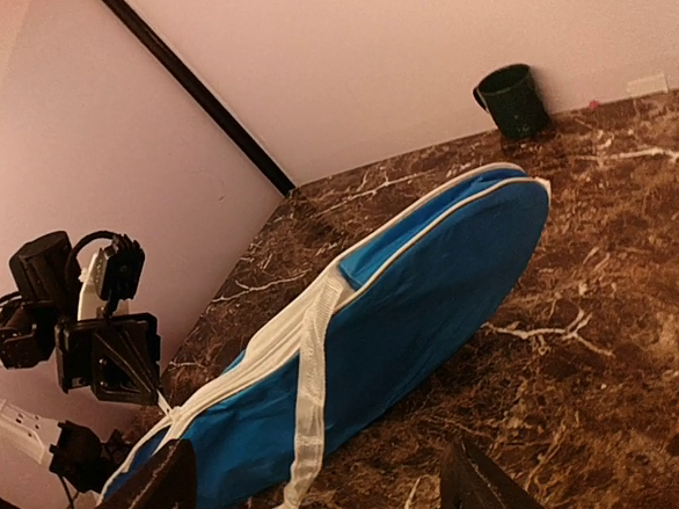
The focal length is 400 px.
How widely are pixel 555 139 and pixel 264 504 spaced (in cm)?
58.0

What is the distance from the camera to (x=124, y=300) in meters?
0.328

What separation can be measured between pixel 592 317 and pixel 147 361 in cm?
37.4

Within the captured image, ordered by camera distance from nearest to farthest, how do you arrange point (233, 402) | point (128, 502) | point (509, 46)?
point (128, 502)
point (233, 402)
point (509, 46)

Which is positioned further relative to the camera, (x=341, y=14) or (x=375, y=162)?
(x=375, y=162)

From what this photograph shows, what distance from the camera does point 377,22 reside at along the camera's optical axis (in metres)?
0.576

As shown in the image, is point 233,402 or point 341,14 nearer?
point 233,402

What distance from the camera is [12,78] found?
573 mm

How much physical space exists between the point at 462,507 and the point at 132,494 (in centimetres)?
7.3

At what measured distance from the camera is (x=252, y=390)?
23.0cm

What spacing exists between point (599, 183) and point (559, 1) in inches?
10.50

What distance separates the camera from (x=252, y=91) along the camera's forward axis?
0.826 metres

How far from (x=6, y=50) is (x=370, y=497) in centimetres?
101.3

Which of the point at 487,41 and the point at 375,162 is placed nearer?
the point at 487,41

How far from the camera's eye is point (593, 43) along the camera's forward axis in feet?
1.409

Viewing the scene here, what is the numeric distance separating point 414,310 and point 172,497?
190mm

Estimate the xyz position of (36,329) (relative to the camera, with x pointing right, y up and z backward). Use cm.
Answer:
(-31.8, -7.9, -32.8)

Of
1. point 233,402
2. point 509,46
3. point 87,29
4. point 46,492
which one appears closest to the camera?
point 233,402

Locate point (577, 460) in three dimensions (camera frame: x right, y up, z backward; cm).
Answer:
(17.4, -14.6, -22.4)

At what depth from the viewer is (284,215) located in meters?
0.899

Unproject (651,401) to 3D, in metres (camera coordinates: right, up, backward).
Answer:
(0.229, -0.104, -0.214)

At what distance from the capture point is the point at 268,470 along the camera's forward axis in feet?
1.044

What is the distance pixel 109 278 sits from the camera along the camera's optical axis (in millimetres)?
283
